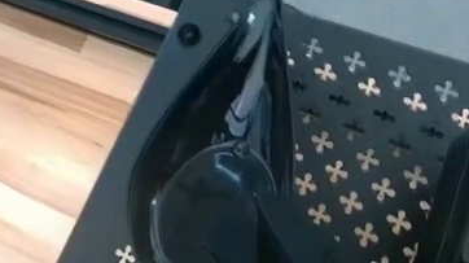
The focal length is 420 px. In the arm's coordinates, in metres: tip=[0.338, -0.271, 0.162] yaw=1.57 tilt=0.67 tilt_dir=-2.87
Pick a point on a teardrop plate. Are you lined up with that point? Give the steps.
Teardrop plate: pixel (214, 160)
Going straight down, the gripper lands at: (288, 237)
Error right in the image ~ -0.017 m
Error up in the image ~ 0.019 m
Image right, in the arm's axes = (cos(yaw), sin(yaw)) = (cos(1.57), sin(1.57)) = (0.001, 1.000)
Image up, in the arm's axes = (-sin(yaw), cos(yaw)) = (-1.000, 0.001)
Move = error right * image right + error up * image up = -0.017 * (0.001, 1.000) + 0.019 * (-1.000, 0.001) = (-0.019, -0.017) m
Goal = tip + move = (0.338, -0.271) + (-0.019, -0.017) = (0.319, -0.288) m
Distance to move = sqrt((-0.019)**2 + (-0.017)**2) = 0.025 m
Lined up (within 0.02 m)? 0.025 >= 0.02, so no
